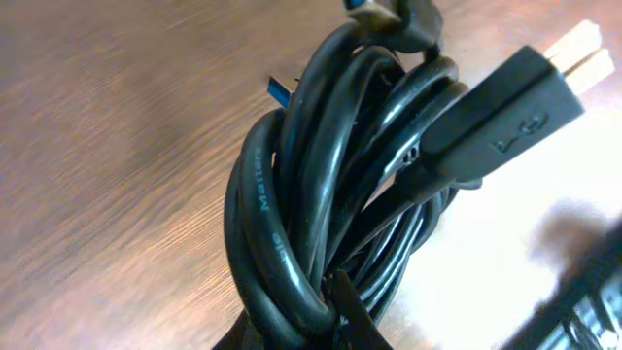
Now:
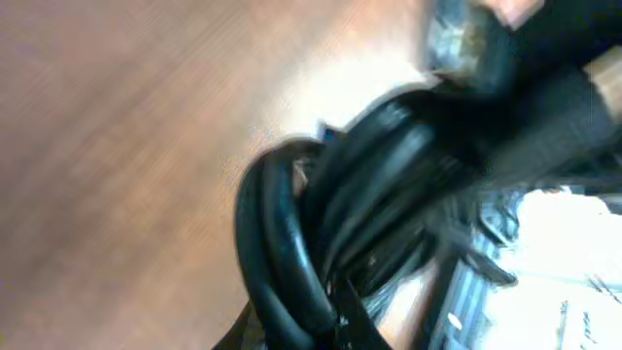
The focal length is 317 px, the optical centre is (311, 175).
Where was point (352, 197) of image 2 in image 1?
moved
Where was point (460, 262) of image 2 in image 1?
[558, 324]
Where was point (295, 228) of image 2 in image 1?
moved
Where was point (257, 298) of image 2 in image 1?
on the gripper
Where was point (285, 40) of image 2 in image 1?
[480, 49]
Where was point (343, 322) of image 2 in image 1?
on the gripper
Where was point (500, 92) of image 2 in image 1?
moved
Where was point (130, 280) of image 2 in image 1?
hidden
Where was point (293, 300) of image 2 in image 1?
on the gripper
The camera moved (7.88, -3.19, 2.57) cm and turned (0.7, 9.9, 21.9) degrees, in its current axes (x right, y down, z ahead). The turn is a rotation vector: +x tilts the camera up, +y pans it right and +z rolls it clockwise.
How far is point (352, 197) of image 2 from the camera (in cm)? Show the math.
Match in image 1: it moved, so can't triangulate
Depth by eye: about 7.5 cm
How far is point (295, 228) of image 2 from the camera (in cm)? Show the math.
Match in image 1: it moved, so can't triangulate
Depth by eye: about 6.7 cm
